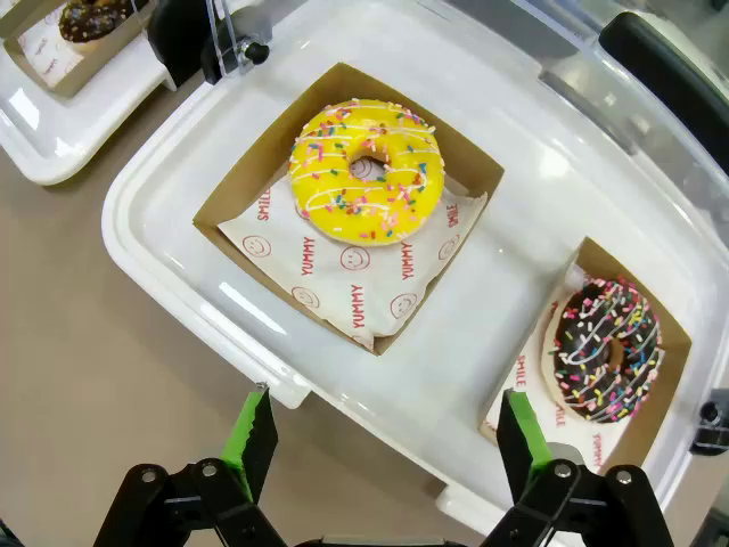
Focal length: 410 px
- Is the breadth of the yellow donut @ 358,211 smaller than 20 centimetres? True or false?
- true
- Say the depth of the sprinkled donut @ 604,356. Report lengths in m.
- 0.220 metres
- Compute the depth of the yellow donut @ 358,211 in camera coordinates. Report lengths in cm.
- 22.3 centimetres
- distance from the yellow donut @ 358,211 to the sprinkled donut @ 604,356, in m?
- 0.171 metres
